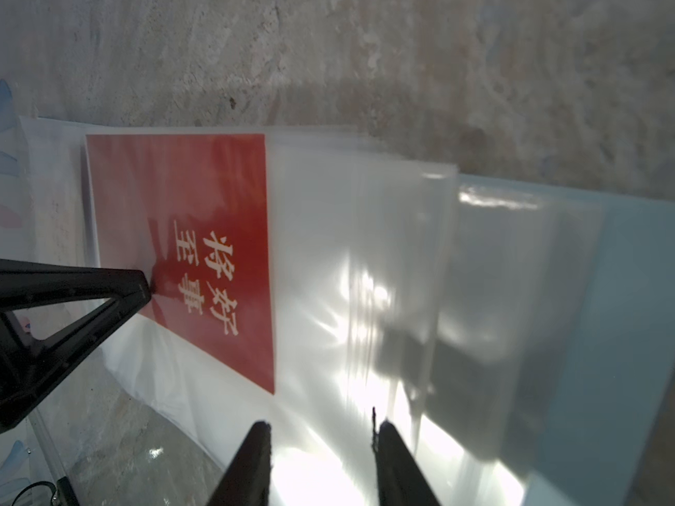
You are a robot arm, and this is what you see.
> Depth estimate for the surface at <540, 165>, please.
I'd estimate 8.6 cm.
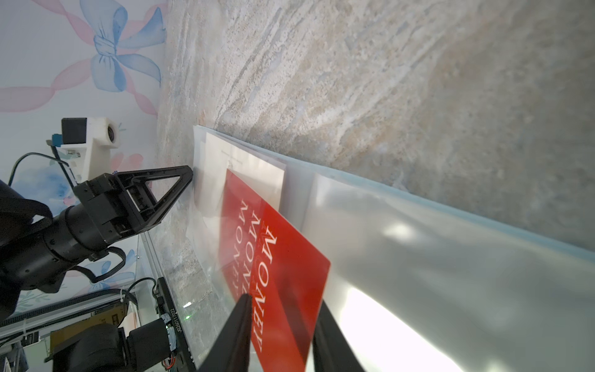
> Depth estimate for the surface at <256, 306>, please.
I'd estimate 11.0 cm.
